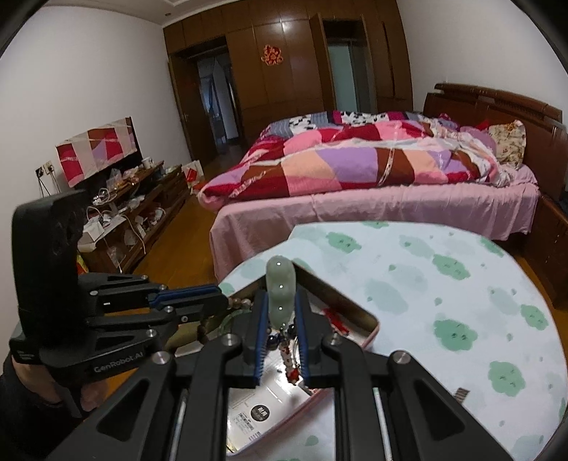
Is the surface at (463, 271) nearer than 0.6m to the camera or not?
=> Yes.
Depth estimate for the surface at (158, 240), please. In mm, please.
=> 1660mm.
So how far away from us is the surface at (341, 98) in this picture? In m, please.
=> 3.268m.
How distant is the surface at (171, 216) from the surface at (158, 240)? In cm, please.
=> 33.3cm.
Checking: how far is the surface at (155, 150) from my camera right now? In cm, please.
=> 218.2cm.
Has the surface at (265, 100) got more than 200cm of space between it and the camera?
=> Yes.
